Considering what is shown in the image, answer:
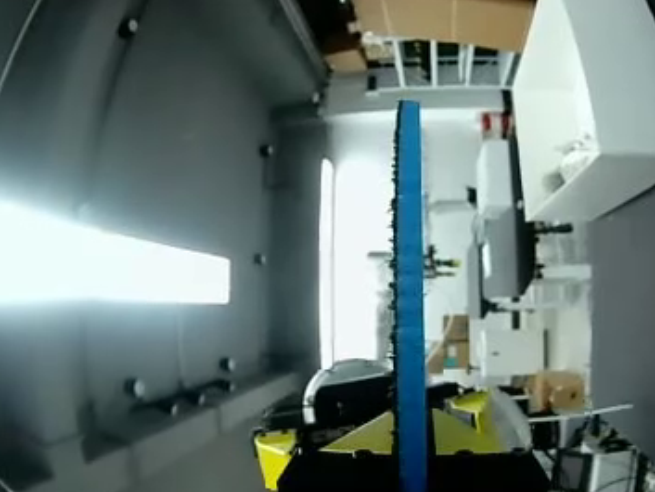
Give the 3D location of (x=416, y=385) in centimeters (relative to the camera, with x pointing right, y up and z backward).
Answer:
(1.8, -3.0, -7.9)

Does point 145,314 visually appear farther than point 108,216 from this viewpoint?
Yes

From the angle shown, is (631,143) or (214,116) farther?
(214,116)

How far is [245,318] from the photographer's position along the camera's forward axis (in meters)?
4.483

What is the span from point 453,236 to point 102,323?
139.61 inches

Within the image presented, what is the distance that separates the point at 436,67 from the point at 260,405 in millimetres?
4407

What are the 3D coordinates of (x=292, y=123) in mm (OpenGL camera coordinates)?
(-532, 1675, -5241)

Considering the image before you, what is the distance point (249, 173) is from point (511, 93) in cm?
349.4

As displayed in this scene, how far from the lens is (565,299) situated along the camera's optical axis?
2773 millimetres

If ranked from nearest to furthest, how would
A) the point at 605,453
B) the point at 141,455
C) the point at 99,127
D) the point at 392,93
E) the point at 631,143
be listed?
the point at 631,143 → the point at 605,453 → the point at 141,455 → the point at 99,127 → the point at 392,93

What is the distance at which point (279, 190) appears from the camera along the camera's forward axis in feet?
17.151

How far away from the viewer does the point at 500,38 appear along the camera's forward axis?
2942mm

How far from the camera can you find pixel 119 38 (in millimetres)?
2487

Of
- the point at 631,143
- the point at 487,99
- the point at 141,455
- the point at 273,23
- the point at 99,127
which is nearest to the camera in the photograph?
the point at 631,143

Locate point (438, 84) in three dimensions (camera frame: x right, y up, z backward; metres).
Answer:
(1.366, 2.142, -4.698)

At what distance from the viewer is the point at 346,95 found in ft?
16.662

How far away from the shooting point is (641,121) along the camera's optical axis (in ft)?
1.021

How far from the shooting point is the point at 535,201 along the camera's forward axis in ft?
2.186

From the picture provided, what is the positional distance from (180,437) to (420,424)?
123.44 inches

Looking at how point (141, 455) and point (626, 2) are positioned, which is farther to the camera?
point (141, 455)

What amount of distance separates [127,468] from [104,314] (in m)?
1.085

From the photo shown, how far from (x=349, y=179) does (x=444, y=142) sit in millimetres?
1303

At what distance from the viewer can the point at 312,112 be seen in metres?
5.176
